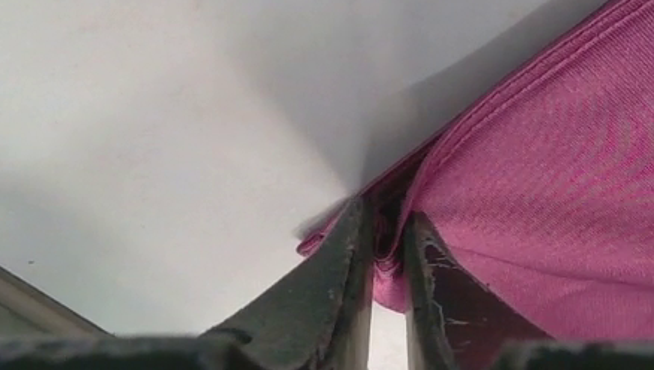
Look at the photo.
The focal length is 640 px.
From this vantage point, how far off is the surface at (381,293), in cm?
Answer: Around 17.3 cm.
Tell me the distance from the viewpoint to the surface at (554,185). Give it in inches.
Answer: Around 5.7 in.
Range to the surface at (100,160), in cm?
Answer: Around 14.2 cm.
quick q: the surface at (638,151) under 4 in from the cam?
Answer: No.
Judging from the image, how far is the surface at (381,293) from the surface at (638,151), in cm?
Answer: Around 7.5 cm.
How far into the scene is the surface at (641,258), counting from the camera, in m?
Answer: Around 0.163 m.
